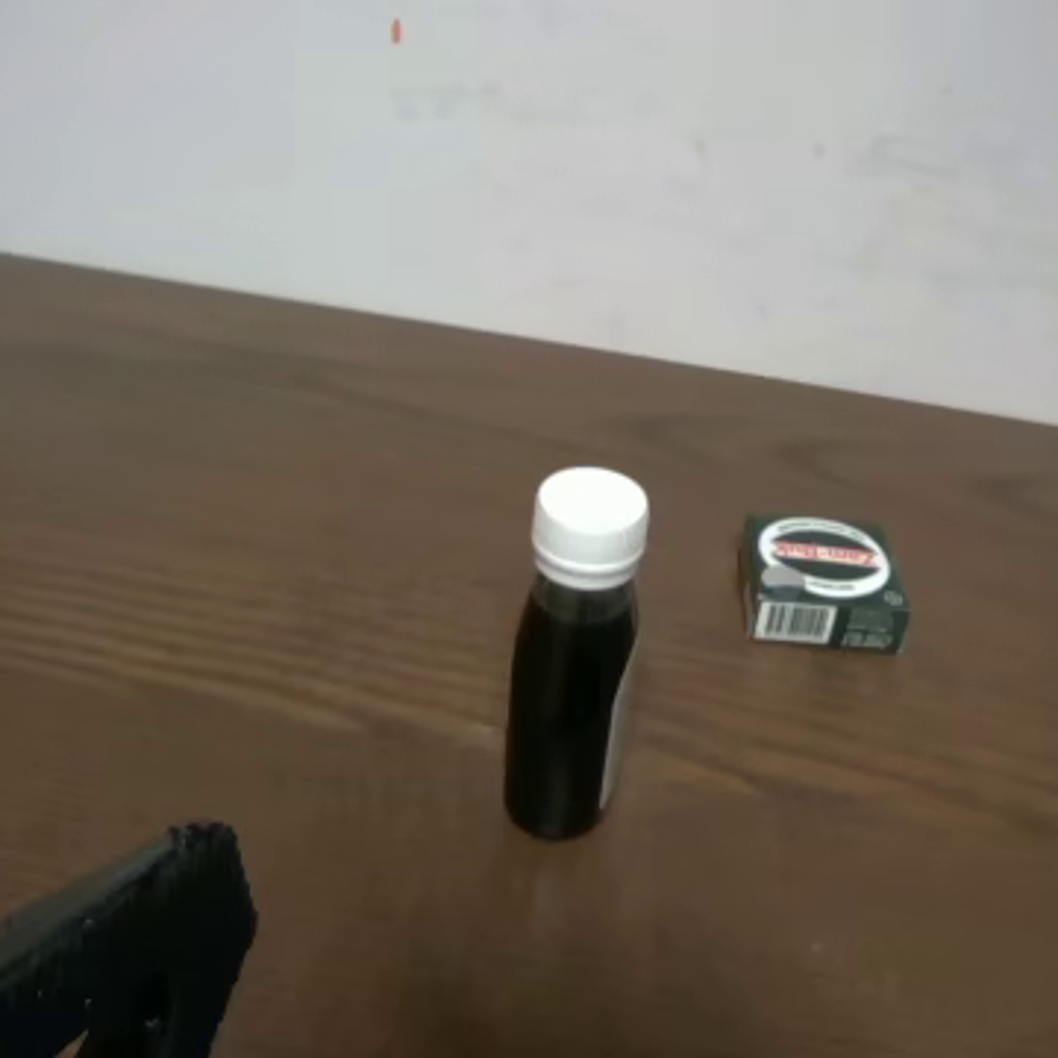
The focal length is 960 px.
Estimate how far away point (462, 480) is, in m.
0.46
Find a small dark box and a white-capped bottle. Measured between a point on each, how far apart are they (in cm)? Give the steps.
Small dark box: at (827, 577), depth ≈ 38.6 cm
White-capped bottle: at (583, 697), depth ≈ 26.4 cm
Gap in the image plane ≈ 9.1 cm
Depth gap = 38.6 - 26.4 = 12.2 cm
Total distance = √(gap in the image plane² + depth gap²) = √(9.1² + 12.2²) = 15.2 cm
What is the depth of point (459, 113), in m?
0.54
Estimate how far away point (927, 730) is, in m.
0.36
